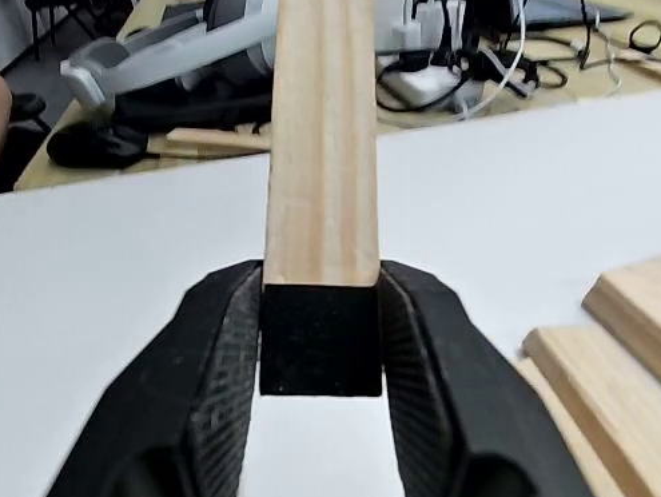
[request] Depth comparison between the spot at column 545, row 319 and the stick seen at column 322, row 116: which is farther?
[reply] spot at column 545, row 319
